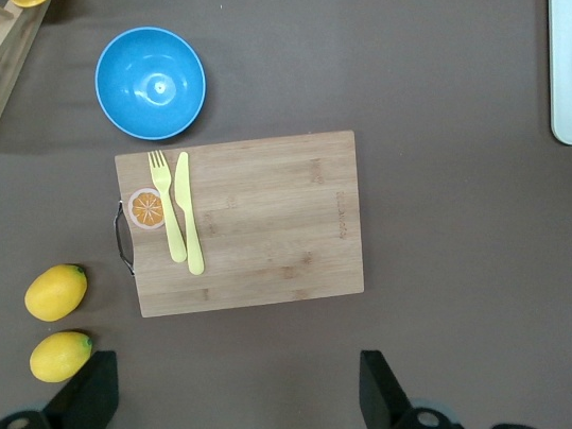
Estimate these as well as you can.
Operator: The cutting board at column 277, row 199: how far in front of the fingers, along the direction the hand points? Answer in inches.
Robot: 16.3
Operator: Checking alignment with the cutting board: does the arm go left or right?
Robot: right
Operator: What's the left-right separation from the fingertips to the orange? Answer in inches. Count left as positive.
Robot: 6.1
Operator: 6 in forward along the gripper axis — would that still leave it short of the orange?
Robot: yes
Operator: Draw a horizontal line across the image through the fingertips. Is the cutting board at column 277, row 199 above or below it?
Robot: above
